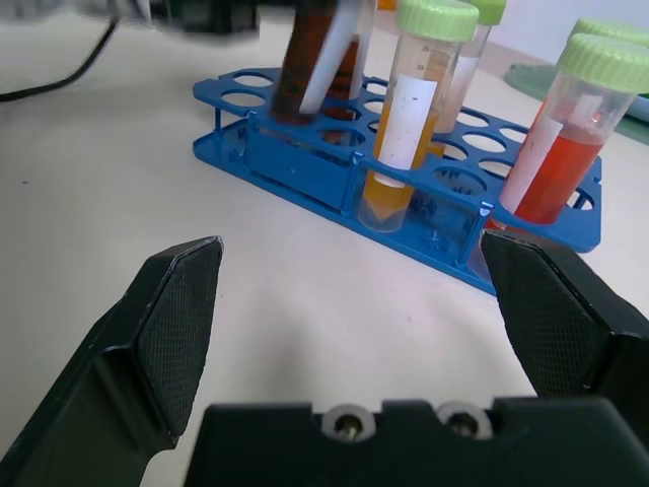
the spot at (331, 344) distance to camera	16.9 cm
depth reading for the spot at (328, 370)	15.8 cm
distance camera to the spot at (390, 119)	19.3 cm
the spot at (457, 263) / the spot at (63, 86) distance	31.8 cm
sensor-to-spot at (457, 263) distance	21.4 cm
